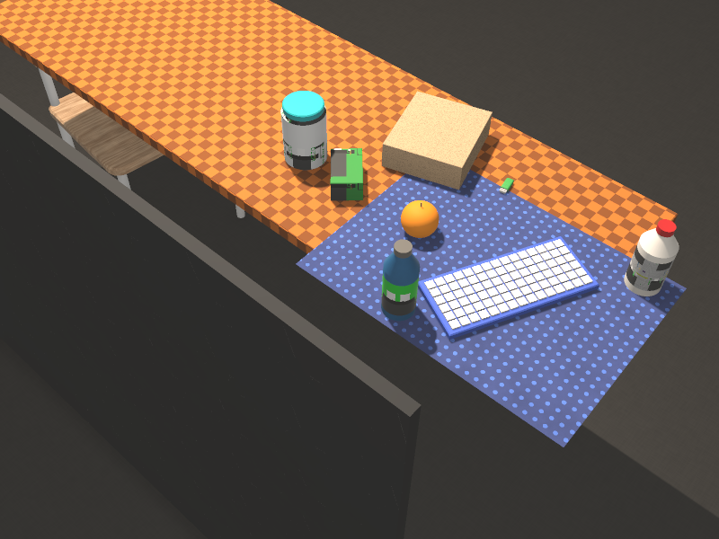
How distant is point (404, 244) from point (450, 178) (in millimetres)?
351

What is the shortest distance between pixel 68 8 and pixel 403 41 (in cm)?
182.0

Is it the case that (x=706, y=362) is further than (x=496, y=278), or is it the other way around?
(x=706, y=362)

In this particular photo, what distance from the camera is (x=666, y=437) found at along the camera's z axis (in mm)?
2306

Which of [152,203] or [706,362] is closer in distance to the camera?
[706,362]

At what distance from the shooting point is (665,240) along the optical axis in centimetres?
136.8

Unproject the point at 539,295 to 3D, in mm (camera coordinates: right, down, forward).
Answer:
(319, 45, 1432)

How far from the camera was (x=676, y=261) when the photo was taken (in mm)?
2744

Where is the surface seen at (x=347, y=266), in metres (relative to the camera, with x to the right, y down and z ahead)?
(-0.022, -0.006, 1.493)

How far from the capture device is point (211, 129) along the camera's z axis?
68.59 inches

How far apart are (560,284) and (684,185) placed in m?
1.788

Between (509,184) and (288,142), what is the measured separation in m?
0.449

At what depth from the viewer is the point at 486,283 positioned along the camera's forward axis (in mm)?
1448

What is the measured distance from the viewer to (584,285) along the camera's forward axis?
4.763 feet

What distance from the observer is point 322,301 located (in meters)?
2.615

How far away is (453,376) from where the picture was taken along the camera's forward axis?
2433mm

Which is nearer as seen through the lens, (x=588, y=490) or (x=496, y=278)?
(x=496, y=278)

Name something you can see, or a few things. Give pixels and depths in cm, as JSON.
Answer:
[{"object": "jar", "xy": [304, 129], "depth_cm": 157.4}]
